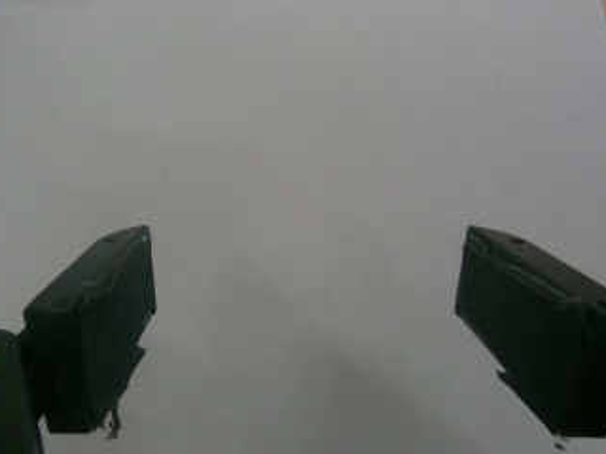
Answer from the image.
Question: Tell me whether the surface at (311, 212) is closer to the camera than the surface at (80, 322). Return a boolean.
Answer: false

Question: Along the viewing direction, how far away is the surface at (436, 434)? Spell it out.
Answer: one hundred twenty-seven millimetres

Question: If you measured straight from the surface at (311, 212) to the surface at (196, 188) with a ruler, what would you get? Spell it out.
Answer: forty-five millimetres

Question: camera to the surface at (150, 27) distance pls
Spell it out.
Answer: two hundred three millimetres

